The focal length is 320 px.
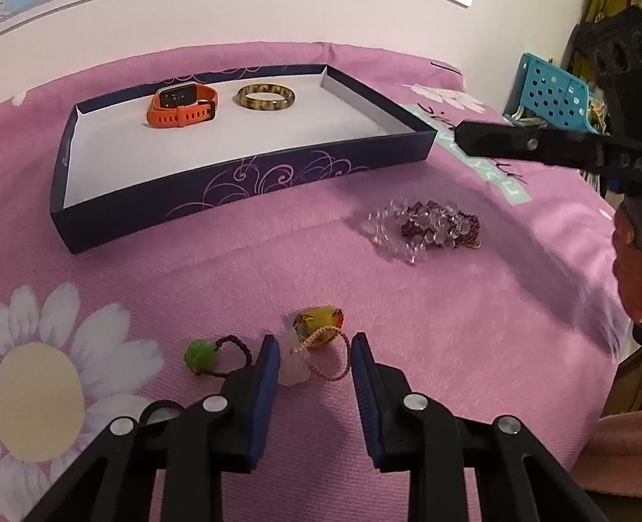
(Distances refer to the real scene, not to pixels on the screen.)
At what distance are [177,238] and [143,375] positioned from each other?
0.081 metres

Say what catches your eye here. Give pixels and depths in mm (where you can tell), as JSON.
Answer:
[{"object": "crystal beads", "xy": [405, 232], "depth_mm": 196}, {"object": "pink ring", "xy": [326, 362]}]

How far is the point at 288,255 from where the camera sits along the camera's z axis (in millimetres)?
171

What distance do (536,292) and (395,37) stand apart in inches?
19.51

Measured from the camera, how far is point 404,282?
6.78 inches

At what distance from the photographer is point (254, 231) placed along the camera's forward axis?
17.8 cm

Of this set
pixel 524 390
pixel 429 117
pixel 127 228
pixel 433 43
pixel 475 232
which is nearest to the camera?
pixel 524 390

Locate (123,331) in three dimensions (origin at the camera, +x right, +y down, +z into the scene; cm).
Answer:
(-9.1, 3.3, 12.3)

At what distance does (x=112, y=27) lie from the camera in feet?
0.767

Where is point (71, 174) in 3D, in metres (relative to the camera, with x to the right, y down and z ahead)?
(-0.196, -0.069, 0.183)

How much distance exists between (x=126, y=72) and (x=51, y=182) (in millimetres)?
191

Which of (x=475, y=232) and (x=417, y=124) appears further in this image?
(x=417, y=124)

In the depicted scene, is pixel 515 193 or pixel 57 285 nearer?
pixel 57 285

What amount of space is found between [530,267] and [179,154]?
0.924 ft

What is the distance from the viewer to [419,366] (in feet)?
0.458

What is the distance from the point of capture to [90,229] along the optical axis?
0.460ft

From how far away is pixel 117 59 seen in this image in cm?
26.8

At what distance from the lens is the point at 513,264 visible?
20.1 cm
